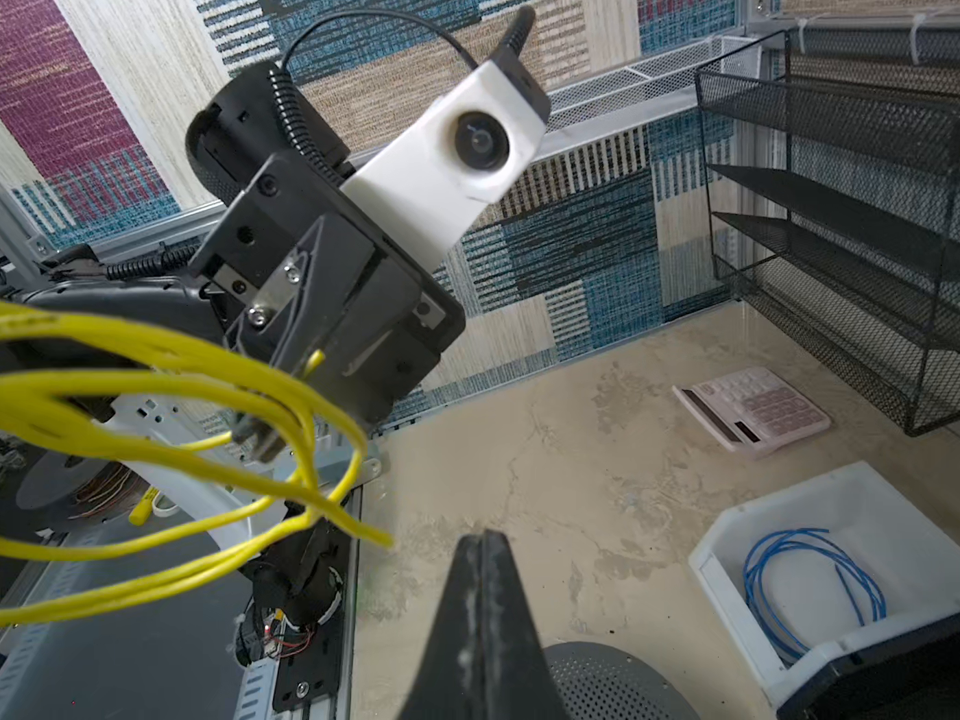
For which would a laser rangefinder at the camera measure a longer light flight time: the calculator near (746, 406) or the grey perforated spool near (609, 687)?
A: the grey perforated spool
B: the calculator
B: the calculator
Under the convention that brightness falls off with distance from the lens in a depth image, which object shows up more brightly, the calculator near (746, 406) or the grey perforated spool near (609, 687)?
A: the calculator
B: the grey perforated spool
B: the grey perforated spool
